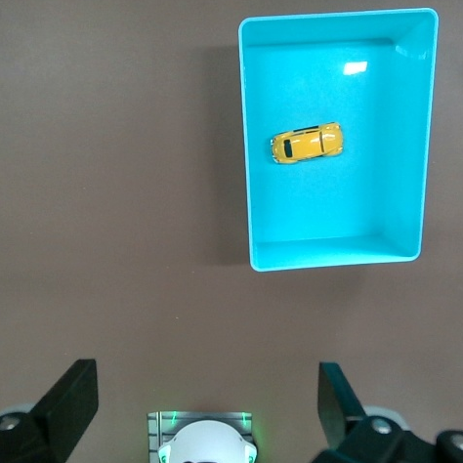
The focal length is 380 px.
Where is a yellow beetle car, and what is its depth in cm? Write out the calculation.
Pixel: (316, 141)
Opposite edges: (273, 151), (341, 137)
Size in pixels = √((341 − 273)² + (151 − 137)²) = 69 px
Actual size ≈ 10.3 cm
Distance from the camera = focal length × actual size / size in pixels = 380 × 10.3 / 69 = 56.7 cm
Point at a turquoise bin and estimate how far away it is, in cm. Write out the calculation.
Pixel: (356, 69)
Opposite edges: (245, 144), (428, 135)
Size in pixels = √((428 − 245)² + (144 − 135)²) = 183 px
Actual size ≈ 25.4 cm
Distance from the camera = focal length × actual size / size in pixels = 380 × 25.4 / 183 = 52.7 cm
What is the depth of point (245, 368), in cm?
69.0
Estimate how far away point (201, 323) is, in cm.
66.3
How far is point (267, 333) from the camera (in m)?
0.672
